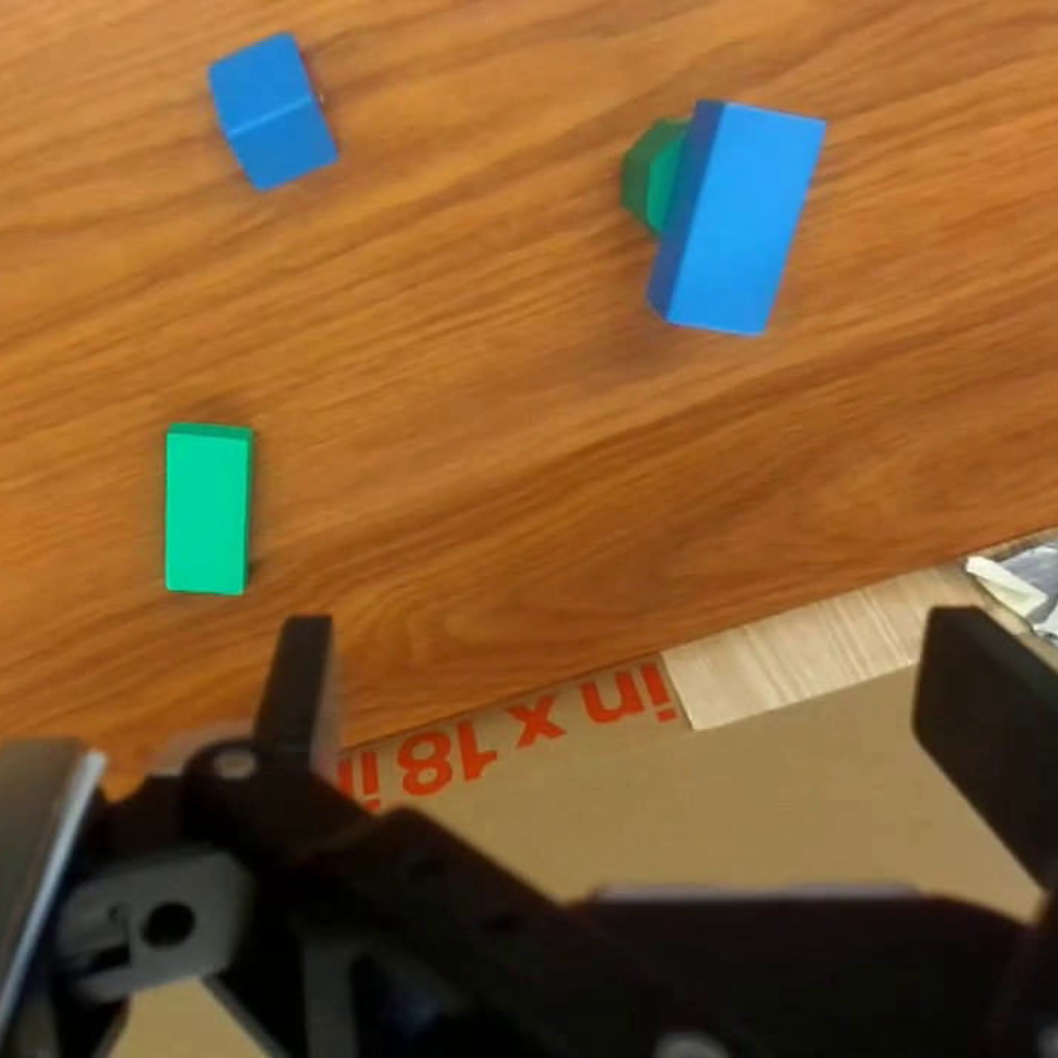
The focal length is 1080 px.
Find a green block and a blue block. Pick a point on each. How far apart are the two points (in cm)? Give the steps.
Green block: at (651, 178), depth ≈ 32.0 cm
Blue block: at (741, 221), depth ≈ 28.9 cm
Gap in the image plane ≈ 2.8 cm
Depth gap = 32.0 - 28.9 = 3.1 cm
Distance = √(gap in the image plane² + depth gap²) = √(2.8² + 3.1²) = 4.2 cm
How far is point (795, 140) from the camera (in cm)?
28.5
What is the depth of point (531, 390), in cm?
38.2
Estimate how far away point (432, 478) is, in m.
0.393
